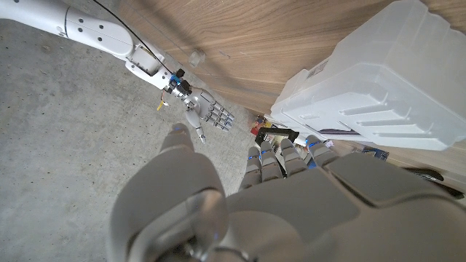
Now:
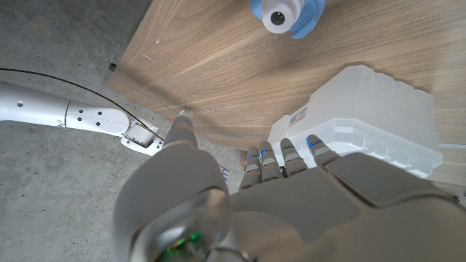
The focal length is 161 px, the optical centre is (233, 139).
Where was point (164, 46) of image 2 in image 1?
out of view
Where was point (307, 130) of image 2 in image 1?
[324, 81]
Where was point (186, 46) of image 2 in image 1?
out of view
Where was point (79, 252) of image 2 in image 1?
[94, 173]
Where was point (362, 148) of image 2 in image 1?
[381, 102]
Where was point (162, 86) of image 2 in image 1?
[174, 18]
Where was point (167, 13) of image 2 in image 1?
out of view
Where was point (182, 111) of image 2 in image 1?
[194, 54]
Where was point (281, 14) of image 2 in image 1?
out of view
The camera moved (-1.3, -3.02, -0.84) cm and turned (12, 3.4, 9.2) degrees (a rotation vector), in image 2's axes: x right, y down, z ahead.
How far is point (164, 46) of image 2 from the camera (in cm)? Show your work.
Match in image 1: out of view, so can't triangulate
Depth by eye ≈ 31.5 cm
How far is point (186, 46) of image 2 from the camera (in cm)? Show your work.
Match in image 1: out of view, so can't triangulate
Depth by eye ≈ 29.4 cm
